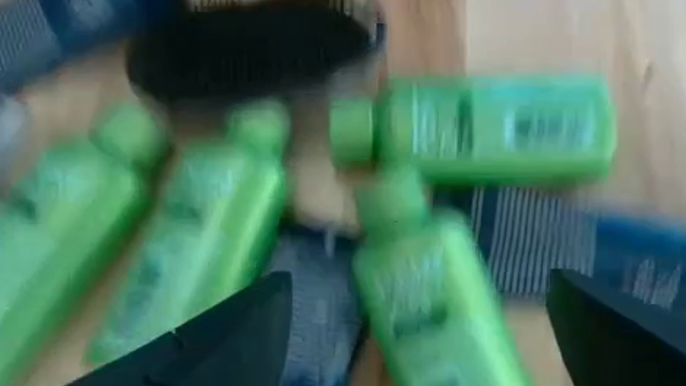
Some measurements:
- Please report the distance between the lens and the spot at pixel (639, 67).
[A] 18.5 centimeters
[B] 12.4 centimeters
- A
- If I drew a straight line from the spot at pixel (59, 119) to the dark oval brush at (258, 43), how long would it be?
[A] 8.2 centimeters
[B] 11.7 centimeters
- A
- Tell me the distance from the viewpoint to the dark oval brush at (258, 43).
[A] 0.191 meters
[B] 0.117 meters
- A
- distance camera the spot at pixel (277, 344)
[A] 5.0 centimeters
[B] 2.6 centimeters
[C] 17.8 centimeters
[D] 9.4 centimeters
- D
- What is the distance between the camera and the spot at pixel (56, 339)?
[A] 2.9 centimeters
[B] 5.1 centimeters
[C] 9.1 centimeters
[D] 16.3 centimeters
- D
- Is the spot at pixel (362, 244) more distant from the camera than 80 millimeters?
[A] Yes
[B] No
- A
